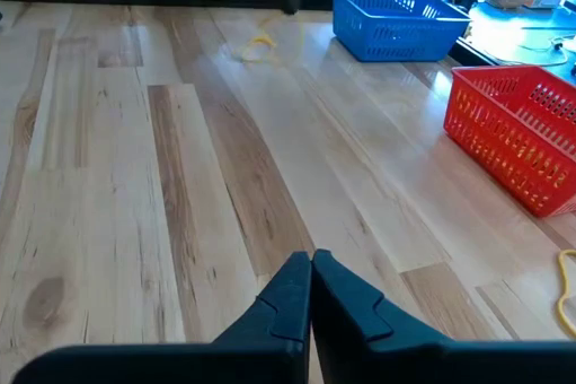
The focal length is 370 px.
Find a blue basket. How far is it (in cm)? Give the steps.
Location: (388, 29)
Edge pixels: (334, 31), (463, 31)
Span in the image = 463 - 334 = 129 px
True span ≈ 16.0 cm
Distance from the camera = focal length · true span / span in the image = 370 · 16.0 / 129 = 45.9 cm
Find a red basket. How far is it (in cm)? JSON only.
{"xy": [556, 125], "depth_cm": 34.6}
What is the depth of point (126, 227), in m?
0.226
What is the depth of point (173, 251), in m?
0.218
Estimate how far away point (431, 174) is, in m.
0.308
